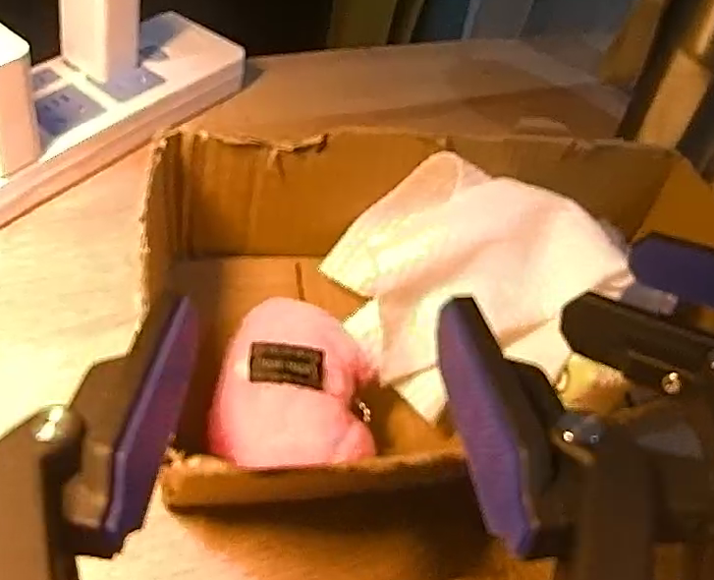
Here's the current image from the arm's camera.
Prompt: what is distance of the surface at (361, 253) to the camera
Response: 248mm, roughly.

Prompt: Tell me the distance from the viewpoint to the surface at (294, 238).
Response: Close to 257mm.

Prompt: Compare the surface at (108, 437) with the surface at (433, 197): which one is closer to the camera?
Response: That would be the surface at (108, 437).

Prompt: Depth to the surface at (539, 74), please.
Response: 449mm, roughly.

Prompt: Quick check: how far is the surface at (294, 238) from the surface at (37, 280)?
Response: Around 114mm.

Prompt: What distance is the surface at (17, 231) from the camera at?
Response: The depth is 244mm.

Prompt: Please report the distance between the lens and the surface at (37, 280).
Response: 232mm.

